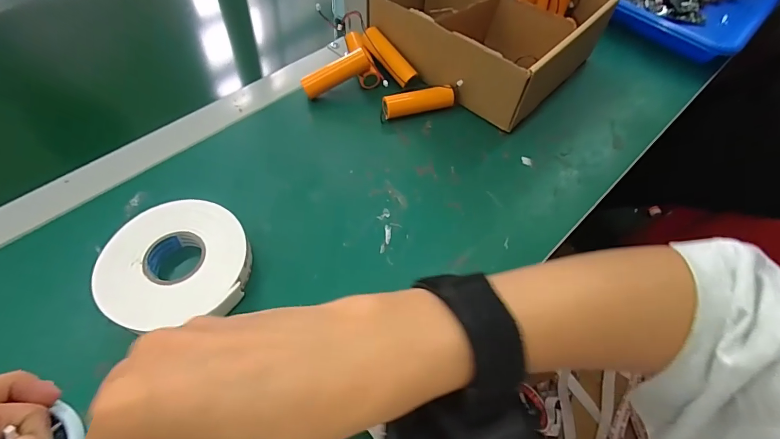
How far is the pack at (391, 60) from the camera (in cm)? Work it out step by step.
Edge pixels: (365, 29), (410, 80)
Real span ~ 7.2 cm
Span in pixels = sqrt((410 - 365)**2 + (80 - 29)**2) = 68 px
Focal length ~ 390 px
Distance from the camera = focal length * real span / span in pixels = 390 * 7.2 / 68 = 41.3 cm
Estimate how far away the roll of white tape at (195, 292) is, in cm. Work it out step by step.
Edge pixels: (93, 268), (251, 267)
Real span ~ 11.9 cm
Span in pixels = sqrt((251 - 93)**2 + (268 - 267)**2) = 158 px
Distance from the camera = focal length * real span / span in pixels = 390 * 11.9 / 158 = 29.4 cm
